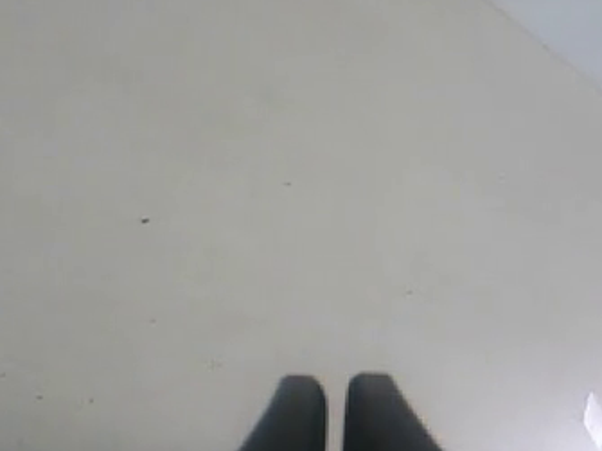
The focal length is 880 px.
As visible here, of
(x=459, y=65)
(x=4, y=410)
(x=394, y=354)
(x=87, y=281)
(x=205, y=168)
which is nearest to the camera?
(x=4, y=410)

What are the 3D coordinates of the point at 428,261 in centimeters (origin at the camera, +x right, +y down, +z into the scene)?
(7.4, 2.1, 51.1)

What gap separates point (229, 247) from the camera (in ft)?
1.311

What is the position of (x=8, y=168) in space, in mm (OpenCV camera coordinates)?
(-106, -21, 331)

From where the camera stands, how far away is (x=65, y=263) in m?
0.336

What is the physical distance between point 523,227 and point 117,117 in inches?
13.04

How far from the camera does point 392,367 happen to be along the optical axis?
1.493ft

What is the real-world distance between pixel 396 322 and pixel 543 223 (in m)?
0.212

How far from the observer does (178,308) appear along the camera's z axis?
14.47 inches

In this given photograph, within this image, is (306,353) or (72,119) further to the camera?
(306,353)

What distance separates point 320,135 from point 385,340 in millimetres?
115

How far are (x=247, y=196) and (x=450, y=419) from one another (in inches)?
6.65

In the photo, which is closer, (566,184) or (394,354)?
(394,354)

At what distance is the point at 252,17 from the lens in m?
0.468

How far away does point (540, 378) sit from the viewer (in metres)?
0.558

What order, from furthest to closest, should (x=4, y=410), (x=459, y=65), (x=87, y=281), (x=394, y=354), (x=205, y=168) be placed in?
(x=459, y=65) > (x=394, y=354) > (x=205, y=168) > (x=87, y=281) > (x=4, y=410)

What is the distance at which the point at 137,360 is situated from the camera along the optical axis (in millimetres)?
345

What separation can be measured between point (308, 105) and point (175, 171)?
4.45 inches

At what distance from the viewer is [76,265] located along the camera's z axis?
0.339m

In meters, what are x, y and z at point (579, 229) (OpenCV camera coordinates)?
(0.215, 0.003, 0.673)

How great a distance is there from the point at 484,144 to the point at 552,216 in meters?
0.087

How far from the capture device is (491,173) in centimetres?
60.0
